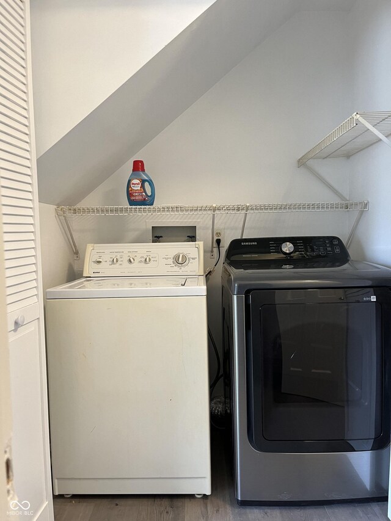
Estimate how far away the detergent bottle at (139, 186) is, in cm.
198.8
